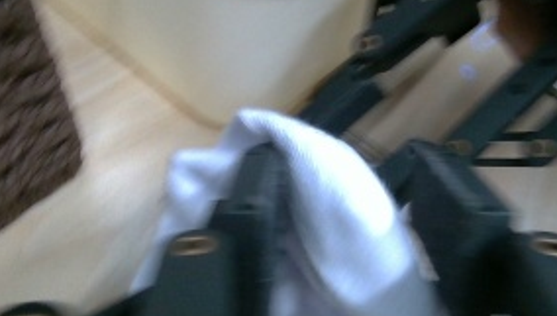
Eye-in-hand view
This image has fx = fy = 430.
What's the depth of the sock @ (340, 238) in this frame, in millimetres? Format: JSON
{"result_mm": 89}
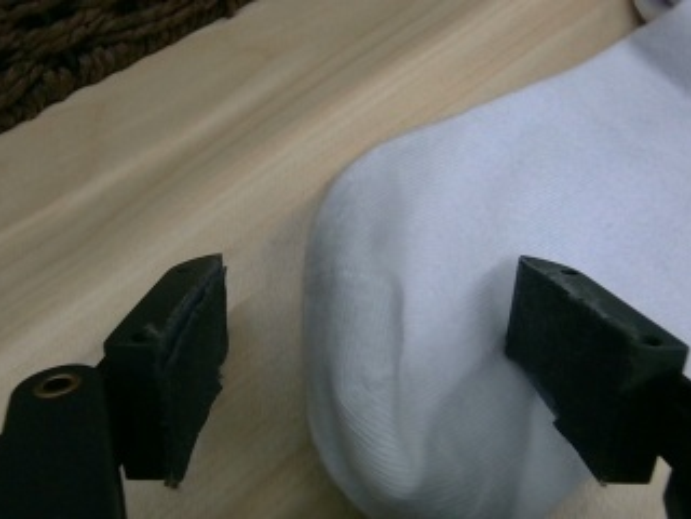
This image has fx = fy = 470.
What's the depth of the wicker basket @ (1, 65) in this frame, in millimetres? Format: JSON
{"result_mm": 113}
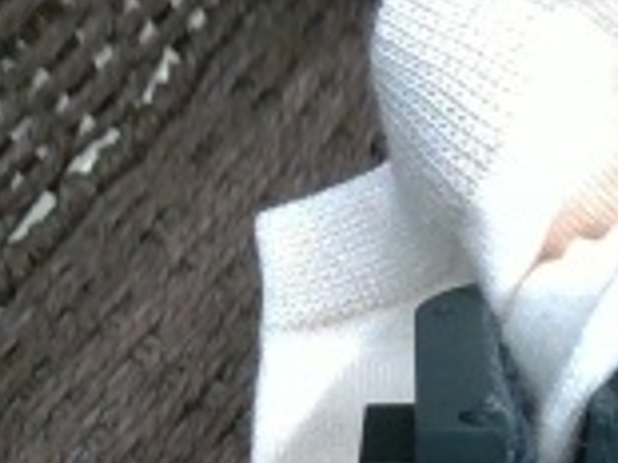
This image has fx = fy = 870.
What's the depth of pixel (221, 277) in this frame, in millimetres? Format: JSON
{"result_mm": 225}
